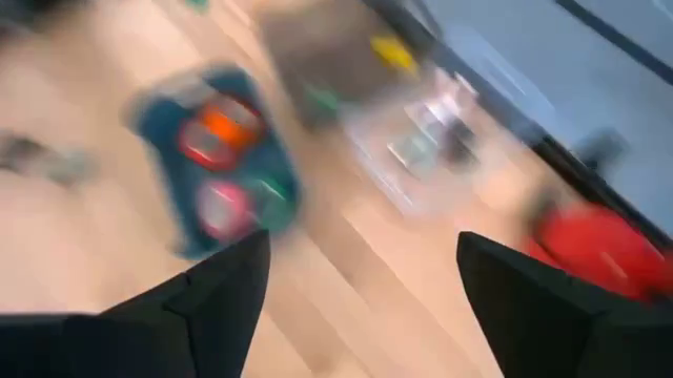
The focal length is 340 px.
The left/right displacement of the blue bin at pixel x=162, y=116 relative to the tool tip is 21.5 cm to the left.
